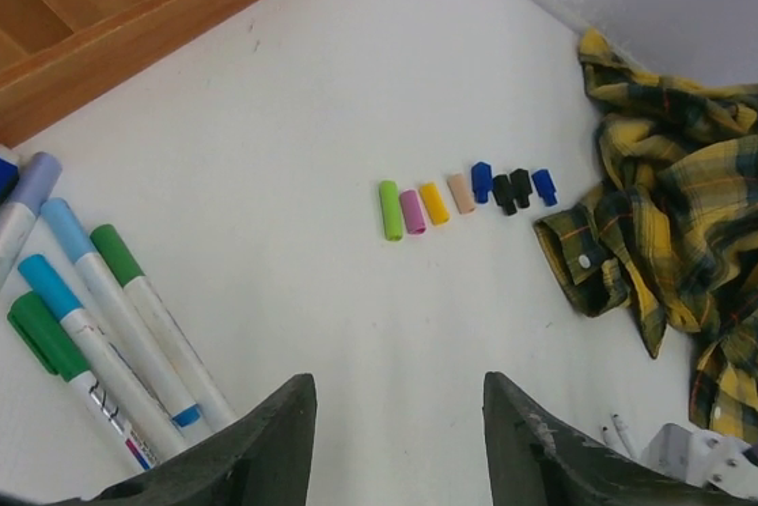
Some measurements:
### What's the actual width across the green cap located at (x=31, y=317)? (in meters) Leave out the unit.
0.015

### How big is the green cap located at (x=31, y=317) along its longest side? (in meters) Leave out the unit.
0.040

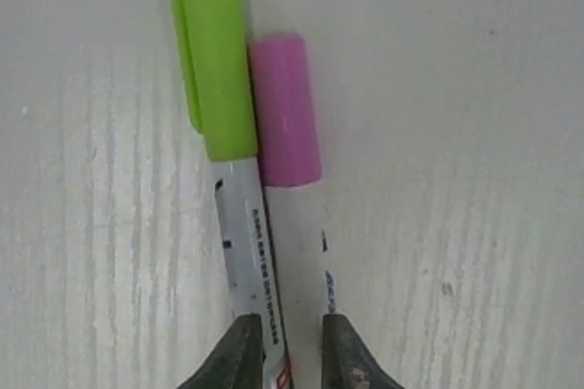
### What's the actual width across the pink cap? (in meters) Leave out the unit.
0.011

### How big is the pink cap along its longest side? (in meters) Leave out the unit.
0.030

